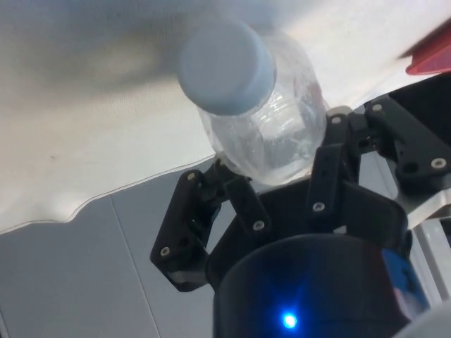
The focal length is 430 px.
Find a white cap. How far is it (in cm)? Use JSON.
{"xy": [226, 73], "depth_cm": 13.6}
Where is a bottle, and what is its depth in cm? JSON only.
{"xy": [251, 82], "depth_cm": 13.6}
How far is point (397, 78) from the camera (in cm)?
56.5
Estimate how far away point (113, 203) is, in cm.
129.4
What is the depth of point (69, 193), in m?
0.498
